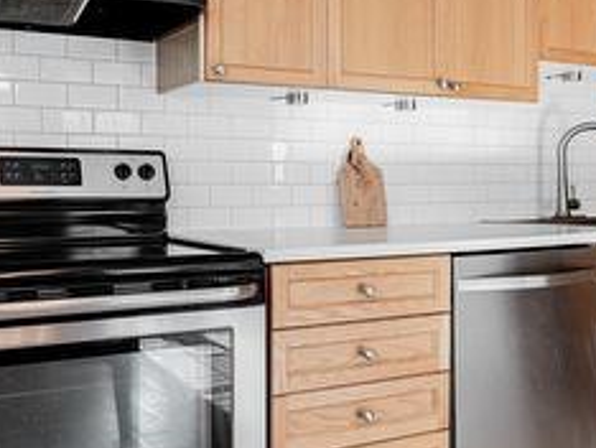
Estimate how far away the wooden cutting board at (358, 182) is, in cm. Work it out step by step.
Endpoints: (355, 136), (365, 229)
Real span ≈ 36.4 cm
Span in the image = √((365 − 355)² + (229 − 136)²) = 94 px
Focal length ≈ 730 px
Distance from the camera = focal length × real span / span in the image = 730 × 36.4 / 94 = 282.7 cm
